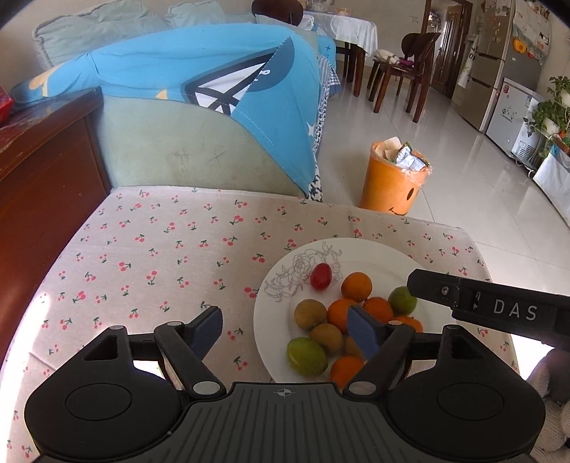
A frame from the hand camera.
Relative to the photo, should the white plate at pixel 377,254 be pushed down or up so it arrives at the orange smiley waste bin at pixel 392,178? Return JSON.
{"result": "up"}
Which direction in the image, down or up, should the blue garment at pixel 199,74 be moved toward the white plate at pixel 377,254? Return JSON.
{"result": "down"}
right or left: where does the red tomato at pixel 320,276 have to go to get to the cloth at pixel 142,256? Return JSON.
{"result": "left"}
If the robot picked up the white plate at pixel 377,254, would it need to carry it left or right to reach the cloth at pixel 142,256? Return JSON.
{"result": "left"}
Which way, up or down in the image, would the red tomato at pixel 320,276 have to slide to end up at the blue garment at pixel 199,74? Return JSON.
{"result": "up"}
How must the cloth at pixel 142,256 translate in the camera frame (left/right, up/down, forward/back) to arrive where the orange smiley waste bin at pixel 392,178 is? Give it in centimetres. Use signs: + is right and up and forward. Return JSON.
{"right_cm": 46.9, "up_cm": 20.8, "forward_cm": 41.6}
Okay, so there's the blue garment at pixel 199,74. Is the orange smiley waste bin at pixel 392,178 farther from the camera than that, or closer? Return JSON.
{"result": "farther"}
Direction check: does moving the blue garment at pixel 199,74 to the orange smiley waste bin at pixel 392,178 mean going left or right in the image? Return JSON.
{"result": "right"}
